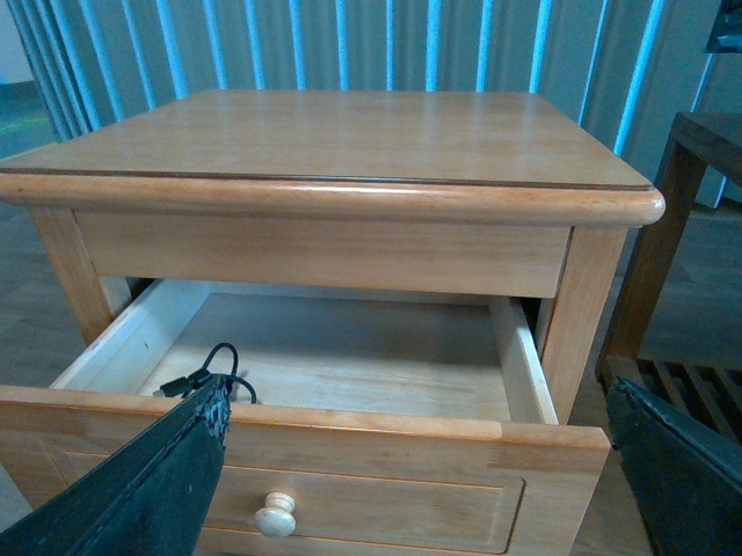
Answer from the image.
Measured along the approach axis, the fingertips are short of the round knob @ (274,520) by 8.8 centimeters.
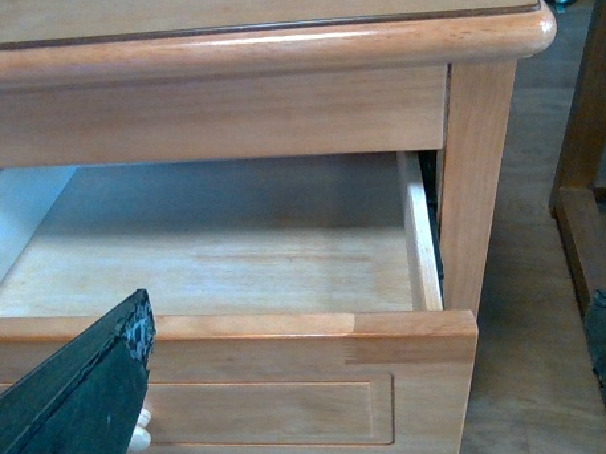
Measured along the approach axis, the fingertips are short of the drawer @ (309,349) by 10.1 centimeters.
